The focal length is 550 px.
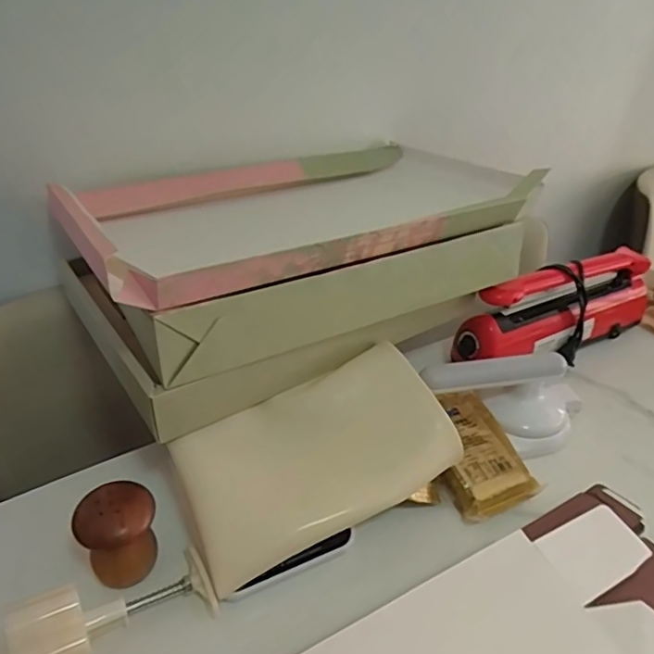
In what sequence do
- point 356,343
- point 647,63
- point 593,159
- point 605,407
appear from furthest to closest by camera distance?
point 593,159 → point 647,63 → point 605,407 → point 356,343

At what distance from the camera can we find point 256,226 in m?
0.778

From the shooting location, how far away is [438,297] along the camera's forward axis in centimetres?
58.3

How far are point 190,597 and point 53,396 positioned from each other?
40.0 centimetres

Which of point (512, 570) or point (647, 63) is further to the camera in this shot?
point (647, 63)

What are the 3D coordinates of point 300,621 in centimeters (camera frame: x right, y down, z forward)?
(-2.2, 25.0, 47.0)

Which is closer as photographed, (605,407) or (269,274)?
(269,274)

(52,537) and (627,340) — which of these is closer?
(52,537)

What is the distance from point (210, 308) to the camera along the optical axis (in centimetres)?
46.2

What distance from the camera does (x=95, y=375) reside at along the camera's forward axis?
2.469 ft

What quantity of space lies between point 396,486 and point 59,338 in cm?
47.7

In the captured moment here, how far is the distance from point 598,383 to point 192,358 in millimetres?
512

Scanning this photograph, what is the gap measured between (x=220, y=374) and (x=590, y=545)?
0.356 meters

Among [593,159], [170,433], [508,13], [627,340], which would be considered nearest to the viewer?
[170,433]

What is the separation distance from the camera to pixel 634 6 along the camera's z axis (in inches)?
36.66

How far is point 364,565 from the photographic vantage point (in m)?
0.502

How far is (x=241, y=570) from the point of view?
45.3 centimetres

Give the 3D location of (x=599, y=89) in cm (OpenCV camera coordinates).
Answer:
(50.6, -44.1, 102.7)

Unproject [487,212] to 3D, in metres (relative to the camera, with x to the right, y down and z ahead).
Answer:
(0.167, -0.119, 0.575)

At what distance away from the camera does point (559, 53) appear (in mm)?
965

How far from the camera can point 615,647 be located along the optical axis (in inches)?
16.47

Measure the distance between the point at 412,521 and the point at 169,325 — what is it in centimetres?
29.2

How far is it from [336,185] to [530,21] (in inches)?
17.91
